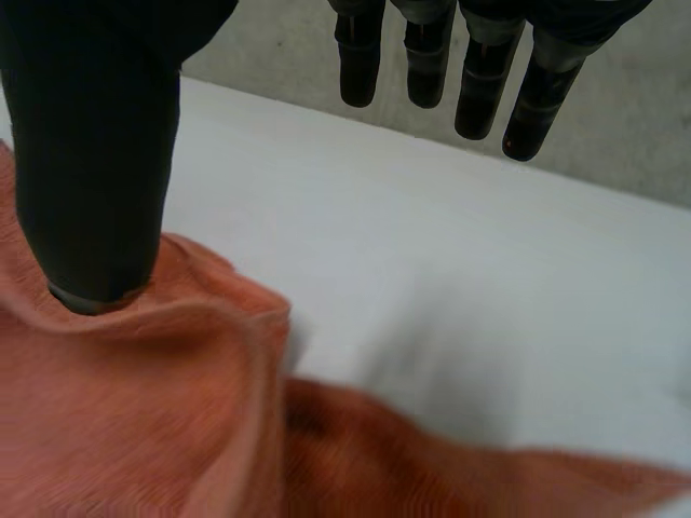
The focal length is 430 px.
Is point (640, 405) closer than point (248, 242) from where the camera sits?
Yes

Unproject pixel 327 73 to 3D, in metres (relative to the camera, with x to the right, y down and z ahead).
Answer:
(-0.024, -0.313, 0.731)

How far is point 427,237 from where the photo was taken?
1.405 ft

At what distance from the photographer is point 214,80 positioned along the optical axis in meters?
0.854

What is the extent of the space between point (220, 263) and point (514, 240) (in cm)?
29.6

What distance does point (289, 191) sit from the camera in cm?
48.3

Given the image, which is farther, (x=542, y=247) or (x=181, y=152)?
(x=181, y=152)

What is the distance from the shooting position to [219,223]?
41.4 centimetres

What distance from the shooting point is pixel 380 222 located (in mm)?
444

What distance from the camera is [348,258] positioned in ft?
1.266

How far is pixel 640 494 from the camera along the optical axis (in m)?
0.231

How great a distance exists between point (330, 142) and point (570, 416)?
1.579 feet

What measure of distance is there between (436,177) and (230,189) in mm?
268

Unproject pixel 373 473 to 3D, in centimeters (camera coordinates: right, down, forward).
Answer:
(1.7, 11.6, 22.6)

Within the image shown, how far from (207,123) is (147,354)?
18.59 inches

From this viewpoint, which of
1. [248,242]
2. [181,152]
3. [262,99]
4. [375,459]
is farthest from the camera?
[262,99]

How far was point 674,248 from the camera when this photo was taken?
1.525 ft
